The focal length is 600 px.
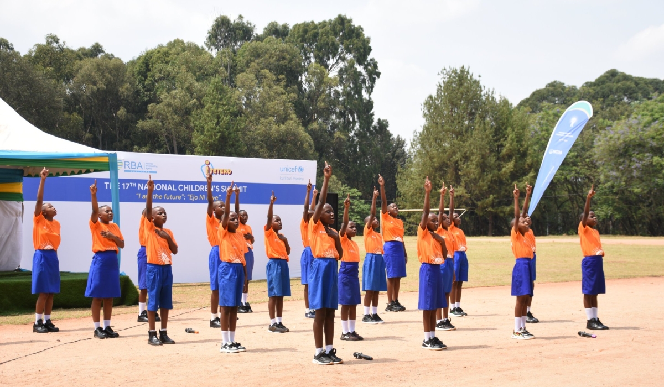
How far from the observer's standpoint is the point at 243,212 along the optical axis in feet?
35.5

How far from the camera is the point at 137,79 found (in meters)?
51.8

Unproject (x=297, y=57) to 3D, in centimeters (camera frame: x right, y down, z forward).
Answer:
(-320, -1257, 5541)

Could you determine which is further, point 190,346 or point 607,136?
point 607,136

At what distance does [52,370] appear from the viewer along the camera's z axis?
6.95 meters

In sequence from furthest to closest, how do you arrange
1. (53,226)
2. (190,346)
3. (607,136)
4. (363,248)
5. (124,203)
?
(607,136) > (363,248) > (124,203) > (53,226) > (190,346)

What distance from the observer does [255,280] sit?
17703 mm

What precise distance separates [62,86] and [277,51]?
1866 cm

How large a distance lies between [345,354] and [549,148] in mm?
10681

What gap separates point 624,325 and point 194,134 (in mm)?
38106

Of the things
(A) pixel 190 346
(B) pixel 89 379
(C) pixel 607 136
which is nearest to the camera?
(B) pixel 89 379

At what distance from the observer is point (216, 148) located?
4388 centimetres

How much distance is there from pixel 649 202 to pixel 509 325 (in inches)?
1586

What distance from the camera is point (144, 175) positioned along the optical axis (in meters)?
16.0

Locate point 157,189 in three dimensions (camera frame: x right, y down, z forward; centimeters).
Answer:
(-469, -10, 1616)

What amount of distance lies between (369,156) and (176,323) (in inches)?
1929

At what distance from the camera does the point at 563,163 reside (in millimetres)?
49281

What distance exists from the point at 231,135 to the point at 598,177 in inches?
1166

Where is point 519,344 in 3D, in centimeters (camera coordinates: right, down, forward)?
(262, 210, 834)

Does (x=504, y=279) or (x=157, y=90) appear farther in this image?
(x=157, y=90)

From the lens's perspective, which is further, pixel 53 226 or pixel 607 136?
pixel 607 136

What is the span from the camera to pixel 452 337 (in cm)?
891

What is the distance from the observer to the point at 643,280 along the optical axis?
17141mm
